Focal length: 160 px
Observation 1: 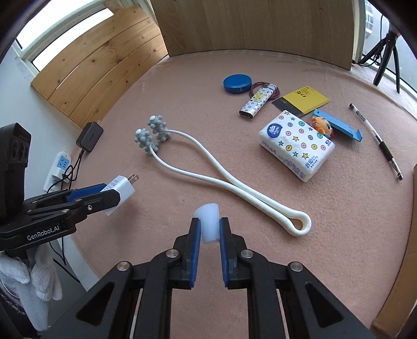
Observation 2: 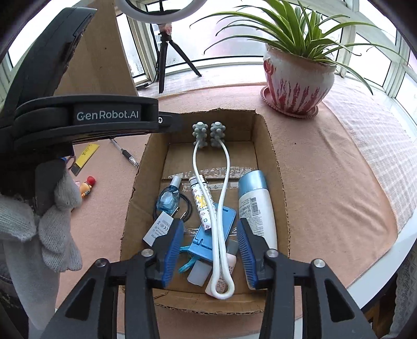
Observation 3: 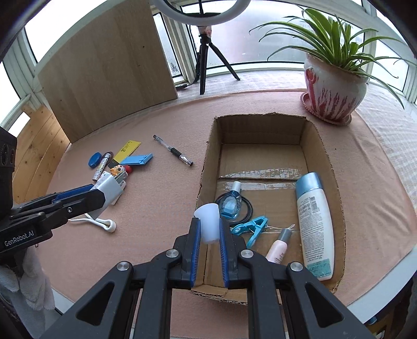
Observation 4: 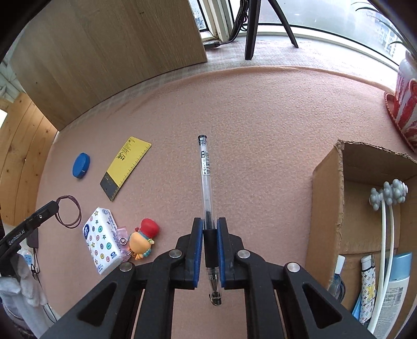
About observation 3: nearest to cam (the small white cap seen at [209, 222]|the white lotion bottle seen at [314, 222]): small white cap
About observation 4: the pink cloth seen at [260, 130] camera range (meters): 0.177
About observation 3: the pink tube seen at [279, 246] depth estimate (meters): 0.169
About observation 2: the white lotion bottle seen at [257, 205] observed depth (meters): 0.173
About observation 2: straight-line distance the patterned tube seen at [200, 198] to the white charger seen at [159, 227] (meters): 0.063
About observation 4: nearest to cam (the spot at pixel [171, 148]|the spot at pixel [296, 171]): spot at pixel [296, 171]
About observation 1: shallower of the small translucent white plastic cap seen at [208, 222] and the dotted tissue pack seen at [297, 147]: small translucent white plastic cap
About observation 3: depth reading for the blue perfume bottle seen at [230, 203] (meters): 0.219
